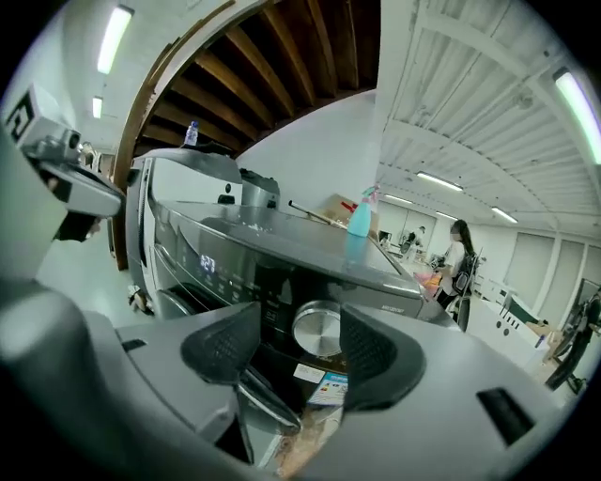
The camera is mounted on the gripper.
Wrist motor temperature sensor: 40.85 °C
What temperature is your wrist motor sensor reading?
My wrist motor temperature sensor reads 40.85 °C.
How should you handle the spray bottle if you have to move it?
Grip it gently around its body, keep it upright and avoid squeezing the trigger.
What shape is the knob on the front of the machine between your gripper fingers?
The knob is round.
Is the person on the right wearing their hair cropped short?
No, their hair is long.
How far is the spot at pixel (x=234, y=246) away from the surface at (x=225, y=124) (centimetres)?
176.7 cm
